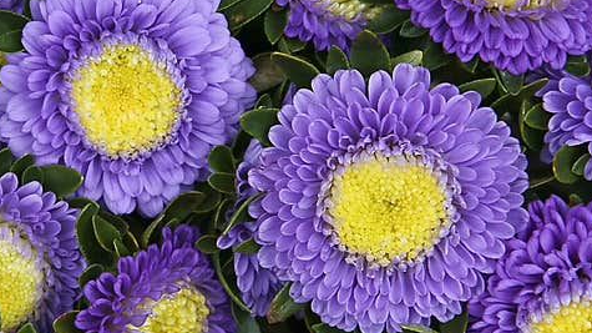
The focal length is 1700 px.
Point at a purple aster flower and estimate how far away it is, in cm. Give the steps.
Location: (386, 198)
Edges: (259, 251), (519, 146)
Apparent span = sqrt((519 - 259)**2 + (251 - 146)**2) = 280 px
Actual span ~ 5.1 cm
Distance from the camera = focal length * actual span / apparent span = 1700 * 5.1 / 280 = 31.0 cm
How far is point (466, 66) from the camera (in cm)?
31.6
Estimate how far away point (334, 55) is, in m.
0.314
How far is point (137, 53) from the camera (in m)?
0.312
